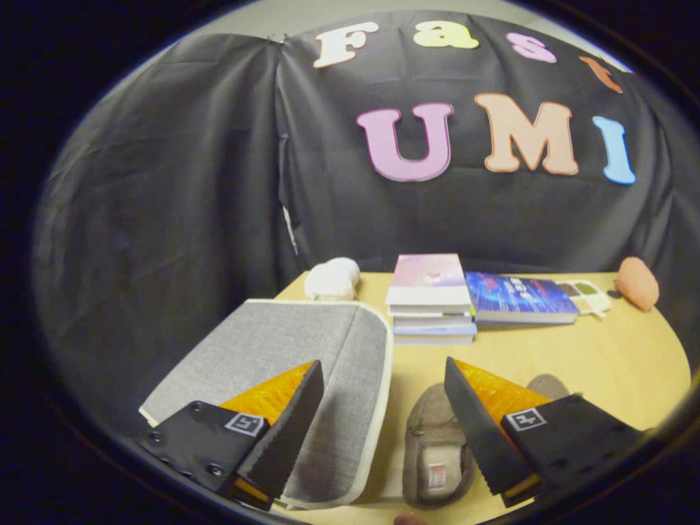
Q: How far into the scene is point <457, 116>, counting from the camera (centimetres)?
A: About 58.6 cm.
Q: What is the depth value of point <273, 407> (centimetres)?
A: 8.4 cm or so.
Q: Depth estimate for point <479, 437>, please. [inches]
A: I'd estimate 2.5 in.
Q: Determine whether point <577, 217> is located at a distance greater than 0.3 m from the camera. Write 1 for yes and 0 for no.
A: 1
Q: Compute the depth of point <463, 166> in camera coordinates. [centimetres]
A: Looks like 67.3 cm.
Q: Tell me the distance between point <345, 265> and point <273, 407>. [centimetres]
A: The distance is about 59.1 cm.
